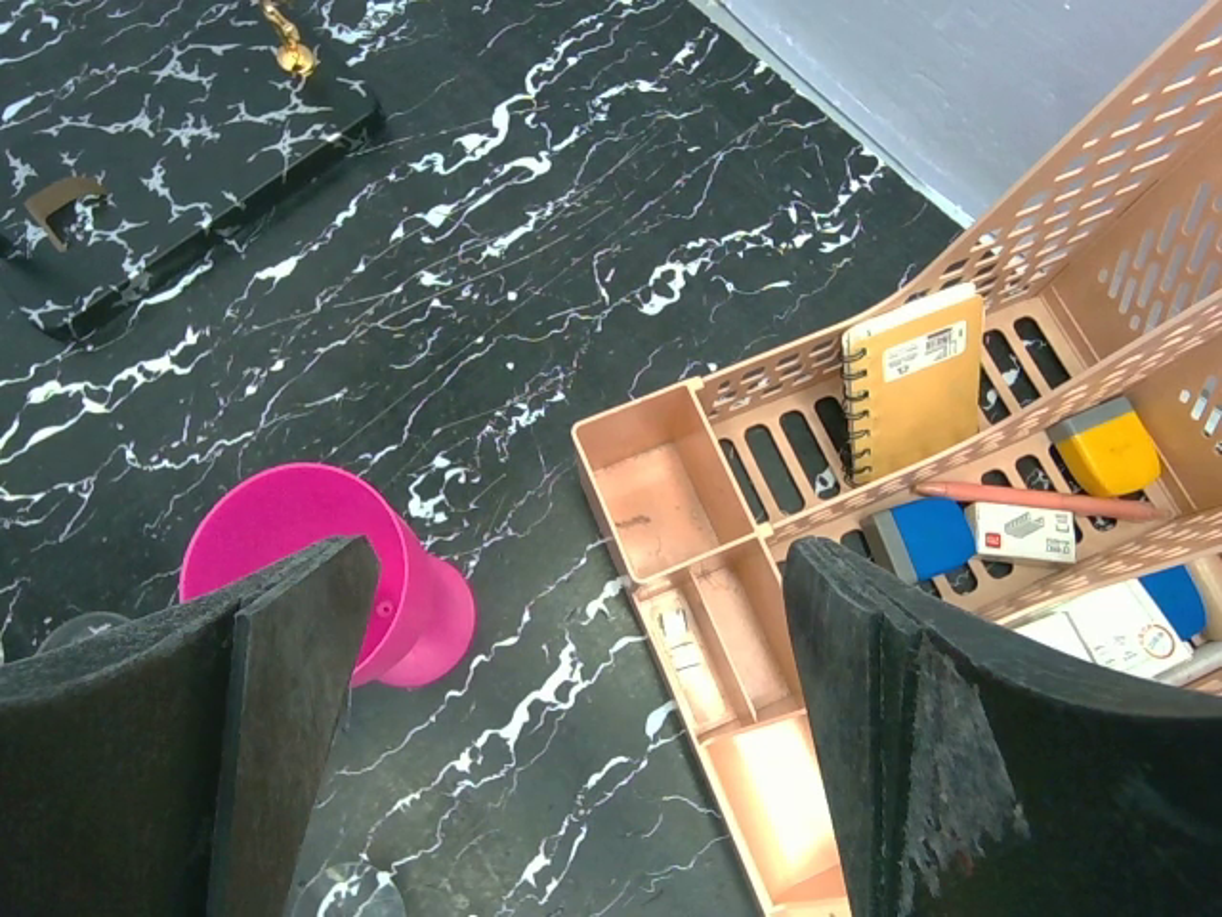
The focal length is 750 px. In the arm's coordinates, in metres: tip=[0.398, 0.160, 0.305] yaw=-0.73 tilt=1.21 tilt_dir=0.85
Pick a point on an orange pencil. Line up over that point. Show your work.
Orange pencil: pixel (1131, 511)
Spot straight below the gripper: (597, 663)
Error right in the image ≈ 0.305 m
Error up in the image ≈ 0.077 m
Image right, in the arm's axes = (cos(yaw), sin(yaw)) = (cos(-0.73), sin(-0.73)) = (0.745, -0.667)
Image up, in the arm's axes = (-sin(yaw), cos(yaw)) = (0.667, 0.745)
Move = error right × image right + error up × image up = 0.305 × (0.745, -0.667) + 0.077 × (0.667, 0.745) = (0.279, -0.146) m
Goal = tip + move = (0.398, 0.160) + (0.279, -0.146) = (0.677, 0.014) m
Distance to move = √(0.279² + (-0.146)²) = 0.315 m
Already lined up (within 0.02 m)? 0.315 ≥ 0.02, so no
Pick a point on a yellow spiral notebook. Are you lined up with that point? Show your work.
Yellow spiral notebook: pixel (909, 358)
Spot straight below the gripper: (597, 663)
Error right in the image ≈ 0.166 m
Error up in the image ≈ 0.146 m
Image right, in the arm's axes = (cos(yaw), sin(yaw)) = (cos(-0.73), sin(-0.73)) = (0.745, -0.667)
Image up, in the arm's axes = (-sin(yaw), cos(yaw)) = (0.667, 0.745)
Move = error right × image right + error up × image up = 0.166 × (0.745, -0.667) + 0.146 × (0.667, 0.745) = (0.221, -0.002) m
Goal = tip + move = (0.398, 0.160) + (0.221, -0.002) = (0.619, 0.158) m
Distance to move = √(0.221² + (-0.002)²) = 0.221 m
Lined up (within 0.02 m)? 0.221 ≥ 0.02, so no
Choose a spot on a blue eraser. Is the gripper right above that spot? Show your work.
Blue eraser: pixel (919, 539)
Spot straight below the gripper: (597, 663)
Error right in the image ≈ 0.177 m
Error up in the image ≈ 0.060 m
Image right, in the arm's axes = (cos(yaw), sin(yaw)) = (cos(-0.73), sin(-0.73)) = (0.745, -0.667)
Image up, in the arm's axes = (-sin(yaw), cos(yaw)) = (0.667, 0.745)
Move = error right × image right + error up × image up = 0.177 × (0.745, -0.667) + 0.060 × (0.667, 0.745) = (0.172, -0.073) m
Goal = tip + move = (0.398, 0.160) + (0.172, -0.073) = (0.570, 0.087) m
Distance to move = √(0.172² + (-0.073)²) = 0.187 m
Lined up (within 0.02 m)? 0.187 ≥ 0.02, so no
